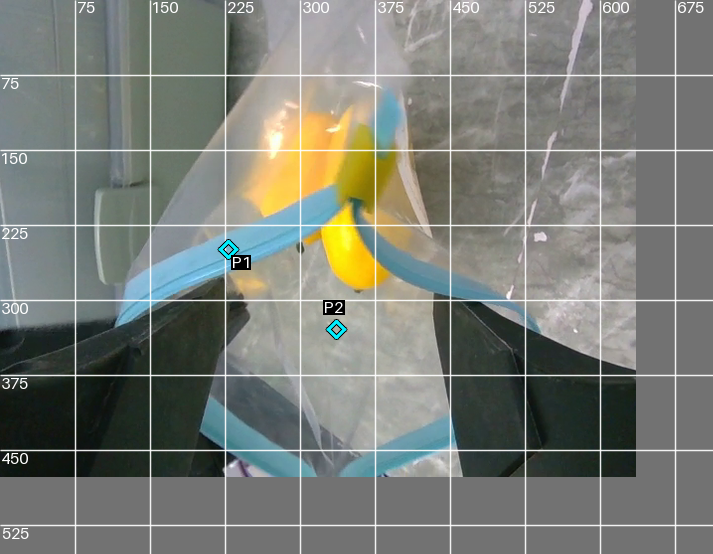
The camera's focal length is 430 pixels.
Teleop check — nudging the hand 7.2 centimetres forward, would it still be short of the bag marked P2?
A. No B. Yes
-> B
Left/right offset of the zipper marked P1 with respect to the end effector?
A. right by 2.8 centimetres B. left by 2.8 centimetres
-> B
